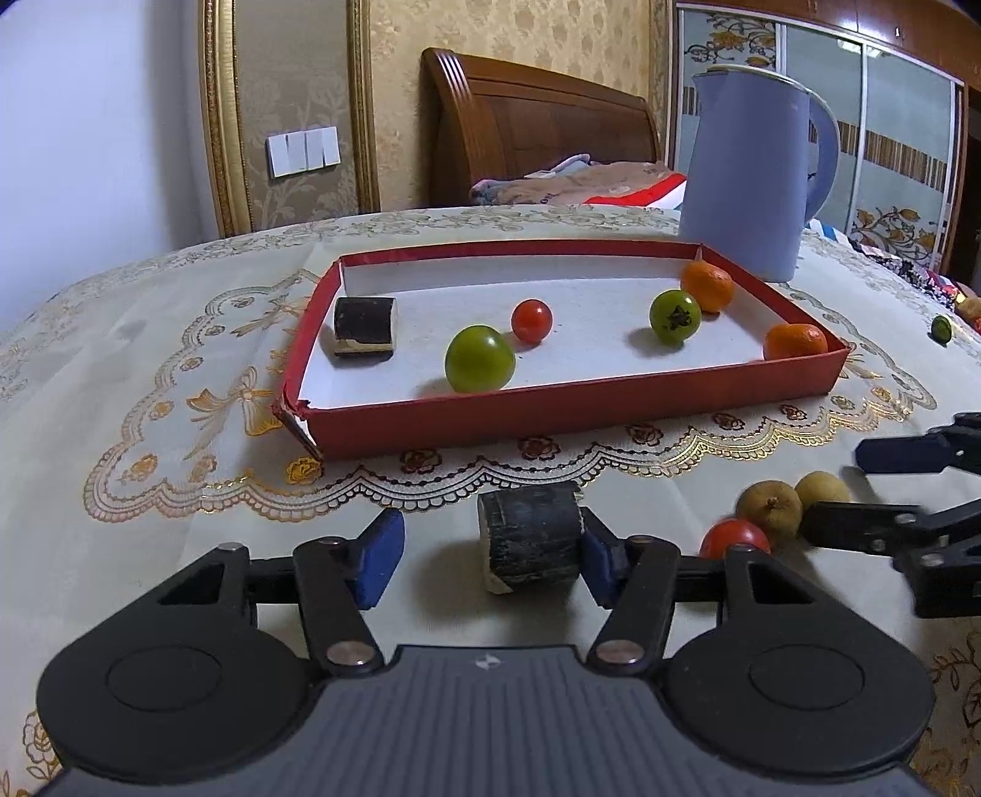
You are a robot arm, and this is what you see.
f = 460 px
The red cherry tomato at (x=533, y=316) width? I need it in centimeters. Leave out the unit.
2.7
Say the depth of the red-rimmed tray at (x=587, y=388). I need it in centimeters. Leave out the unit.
19.4
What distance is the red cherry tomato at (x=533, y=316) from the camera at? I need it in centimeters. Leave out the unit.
27.1
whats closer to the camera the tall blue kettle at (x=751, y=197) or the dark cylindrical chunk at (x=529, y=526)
dark cylindrical chunk
